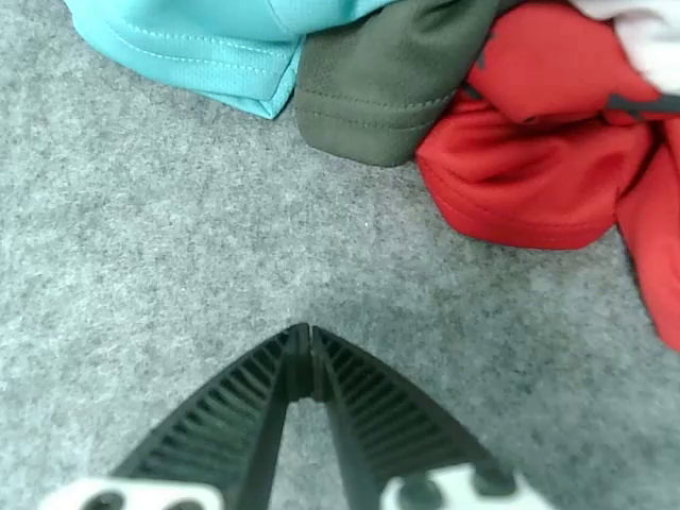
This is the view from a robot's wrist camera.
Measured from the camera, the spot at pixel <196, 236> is 15.8 centimetres away.
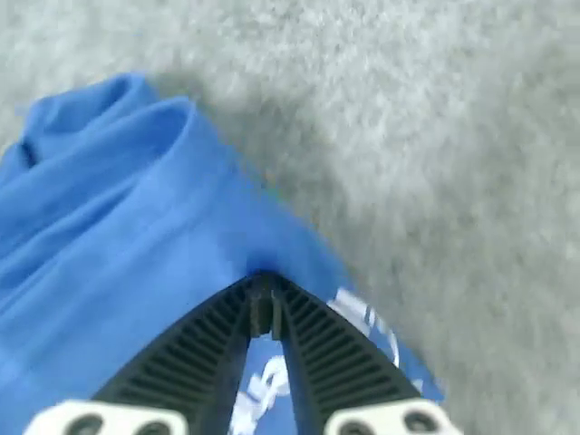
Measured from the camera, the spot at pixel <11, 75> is 13.8 centimetres away.
